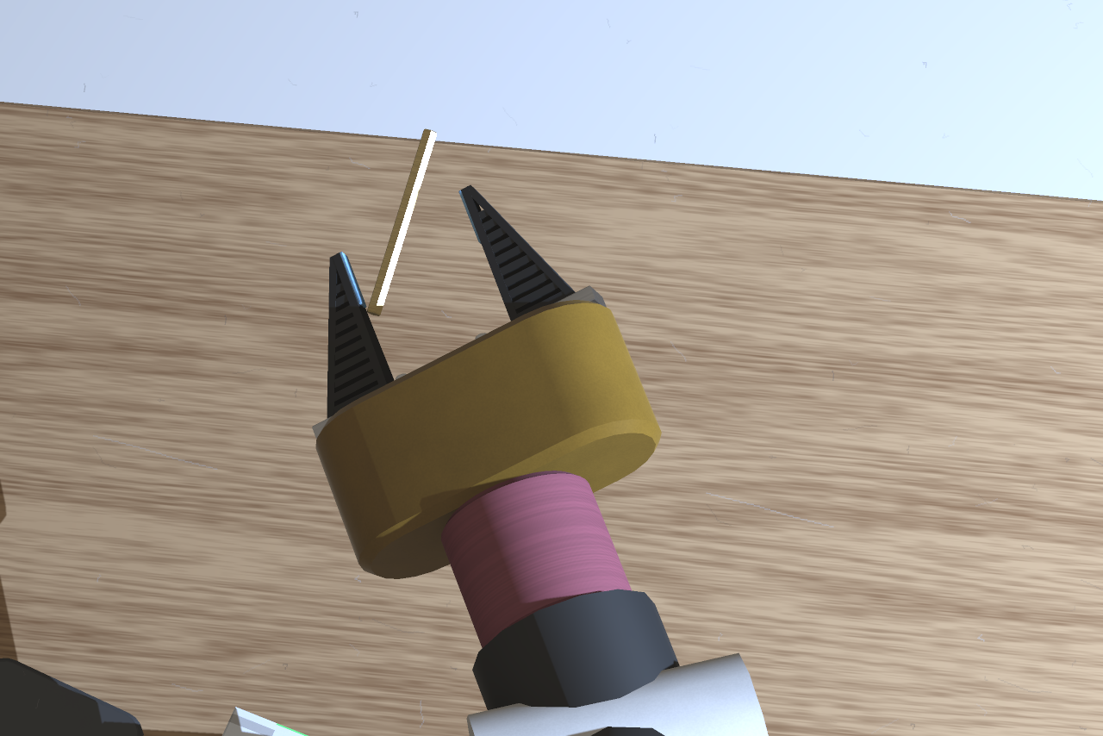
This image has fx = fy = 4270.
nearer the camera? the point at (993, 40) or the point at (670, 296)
the point at (670, 296)
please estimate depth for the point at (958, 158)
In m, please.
2.55 meters
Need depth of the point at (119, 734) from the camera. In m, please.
1.69 meters
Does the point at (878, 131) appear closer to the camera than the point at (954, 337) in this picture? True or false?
false
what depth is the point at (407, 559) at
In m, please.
1.59 meters
